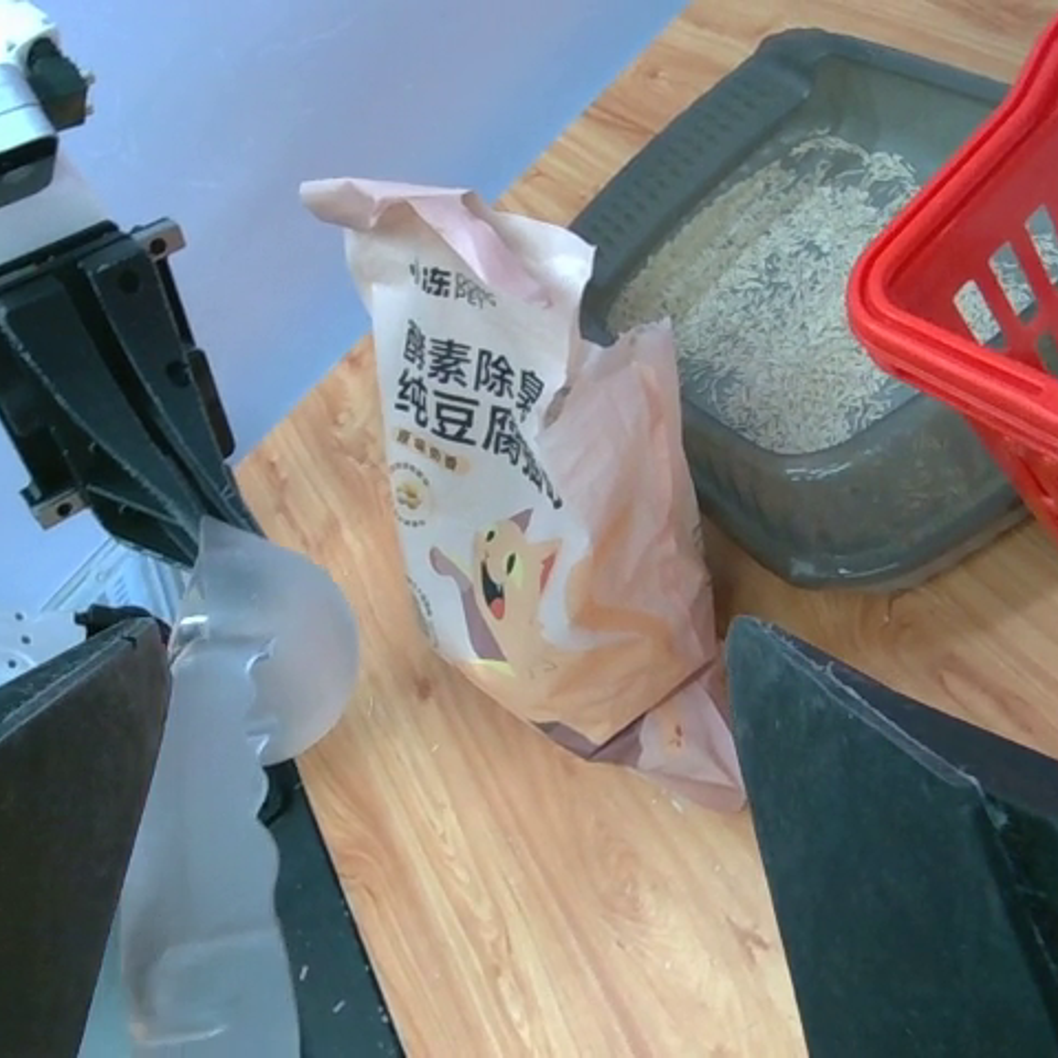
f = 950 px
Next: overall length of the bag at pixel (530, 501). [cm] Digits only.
29.8
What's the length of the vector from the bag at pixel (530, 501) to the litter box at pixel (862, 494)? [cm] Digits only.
15.0
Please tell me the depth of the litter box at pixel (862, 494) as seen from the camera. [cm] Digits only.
40.5
